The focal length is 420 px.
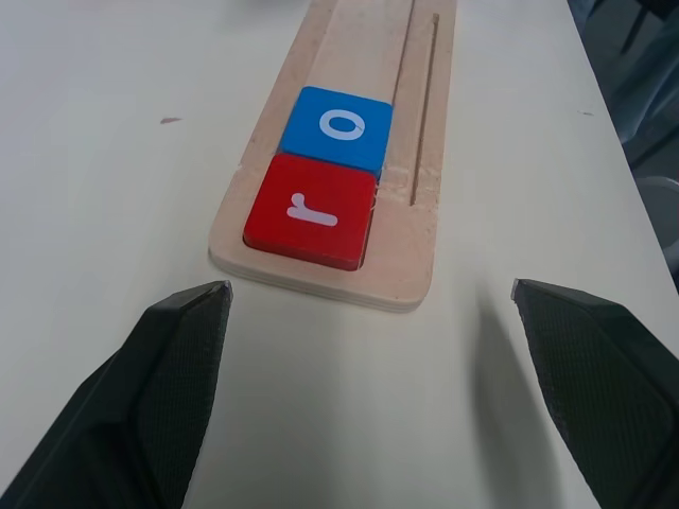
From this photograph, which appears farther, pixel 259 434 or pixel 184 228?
pixel 184 228

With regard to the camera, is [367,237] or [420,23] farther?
[420,23]

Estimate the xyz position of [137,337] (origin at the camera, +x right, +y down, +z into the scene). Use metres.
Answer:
(-0.034, 0.014, 0.070)

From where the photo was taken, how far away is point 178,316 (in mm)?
75

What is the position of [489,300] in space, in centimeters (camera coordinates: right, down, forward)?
(4.2, 1.2, 11.7)

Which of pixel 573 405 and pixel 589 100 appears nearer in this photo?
pixel 573 405

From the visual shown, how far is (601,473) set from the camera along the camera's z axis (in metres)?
0.073

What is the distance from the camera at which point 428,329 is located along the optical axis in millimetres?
111

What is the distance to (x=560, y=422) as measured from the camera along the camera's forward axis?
0.085m

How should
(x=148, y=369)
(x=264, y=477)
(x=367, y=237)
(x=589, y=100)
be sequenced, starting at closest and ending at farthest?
(x=148, y=369) → (x=264, y=477) → (x=367, y=237) → (x=589, y=100)

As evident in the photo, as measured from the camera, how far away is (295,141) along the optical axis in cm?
12.4

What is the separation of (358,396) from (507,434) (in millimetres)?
37

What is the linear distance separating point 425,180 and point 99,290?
0.097 meters

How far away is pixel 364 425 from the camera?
98mm

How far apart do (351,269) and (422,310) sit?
0.023 metres

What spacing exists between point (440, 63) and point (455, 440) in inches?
5.39

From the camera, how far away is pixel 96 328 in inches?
4.01

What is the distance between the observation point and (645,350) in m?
0.066

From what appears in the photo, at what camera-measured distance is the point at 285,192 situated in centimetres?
11.5

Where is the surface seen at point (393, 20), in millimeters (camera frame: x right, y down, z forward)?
(23, -100, 178)

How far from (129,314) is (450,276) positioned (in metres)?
0.086

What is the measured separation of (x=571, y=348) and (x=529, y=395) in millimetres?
30

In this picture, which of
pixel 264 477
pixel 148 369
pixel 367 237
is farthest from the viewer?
pixel 367 237
